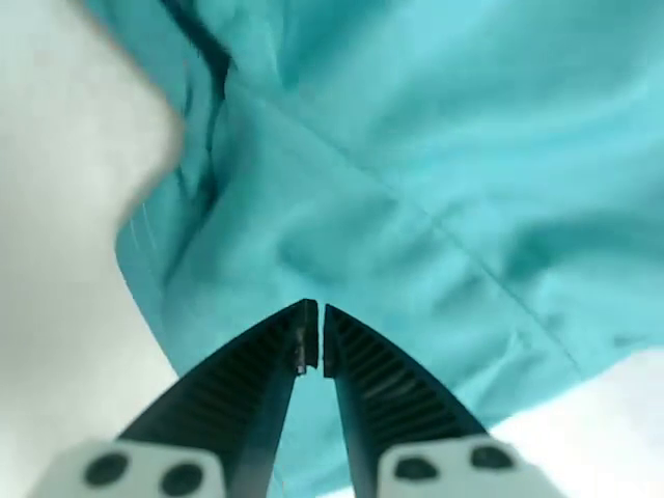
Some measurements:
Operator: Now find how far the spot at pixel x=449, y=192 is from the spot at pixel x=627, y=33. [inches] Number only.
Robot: 2.6
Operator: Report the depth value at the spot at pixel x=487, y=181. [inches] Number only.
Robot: 5.7
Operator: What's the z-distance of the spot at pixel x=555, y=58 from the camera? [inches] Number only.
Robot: 5.4
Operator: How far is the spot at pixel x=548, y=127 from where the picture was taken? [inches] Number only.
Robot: 5.5
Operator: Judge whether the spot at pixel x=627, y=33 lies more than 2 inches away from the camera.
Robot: Yes
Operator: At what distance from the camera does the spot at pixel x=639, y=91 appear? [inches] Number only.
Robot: 5.4
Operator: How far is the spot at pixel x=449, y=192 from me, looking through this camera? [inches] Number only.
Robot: 5.7
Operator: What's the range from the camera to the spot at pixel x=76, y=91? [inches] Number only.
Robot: 5.2
